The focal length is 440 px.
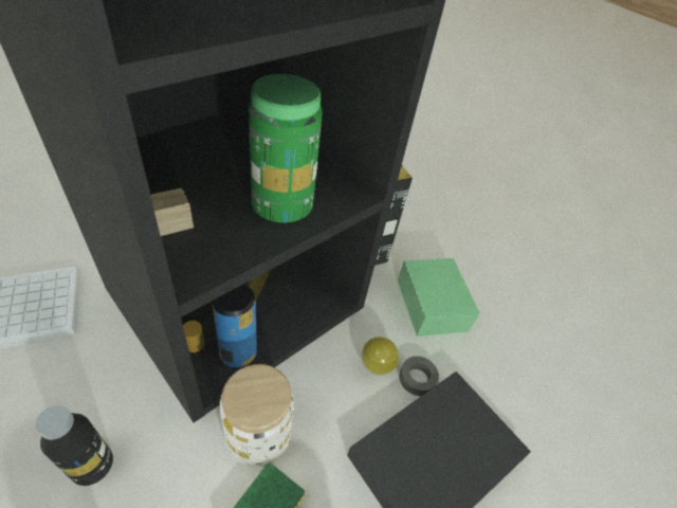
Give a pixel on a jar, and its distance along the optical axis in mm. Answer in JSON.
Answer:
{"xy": [257, 414], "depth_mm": 483}

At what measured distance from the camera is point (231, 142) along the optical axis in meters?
0.607

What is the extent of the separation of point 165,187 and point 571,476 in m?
0.653

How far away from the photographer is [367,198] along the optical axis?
21.96 inches

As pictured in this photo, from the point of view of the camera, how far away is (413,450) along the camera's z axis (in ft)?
1.838

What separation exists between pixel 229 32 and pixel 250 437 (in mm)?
401

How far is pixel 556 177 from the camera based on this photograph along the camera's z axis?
110.0cm

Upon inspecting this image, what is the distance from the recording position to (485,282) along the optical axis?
2.697 ft

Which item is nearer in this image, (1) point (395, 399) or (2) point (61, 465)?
(2) point (61, 465)

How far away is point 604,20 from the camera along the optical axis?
2094 mm

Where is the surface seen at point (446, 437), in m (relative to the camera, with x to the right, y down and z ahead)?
(0.143, 0.243, 0.577)

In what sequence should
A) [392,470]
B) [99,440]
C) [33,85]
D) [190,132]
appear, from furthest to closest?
[190,132] > [392,470] > [99,440] > [33,85]

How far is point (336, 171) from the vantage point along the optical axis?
0.589 metres

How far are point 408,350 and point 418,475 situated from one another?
199 mm

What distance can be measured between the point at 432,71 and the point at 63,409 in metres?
1.397

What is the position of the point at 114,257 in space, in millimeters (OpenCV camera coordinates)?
(-240, 4, 469)

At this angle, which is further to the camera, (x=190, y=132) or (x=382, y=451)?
(x=190, y=132)

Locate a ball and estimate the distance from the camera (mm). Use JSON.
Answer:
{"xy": [380, 356], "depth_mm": 626}

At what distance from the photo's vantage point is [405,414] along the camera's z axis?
0.592 metres
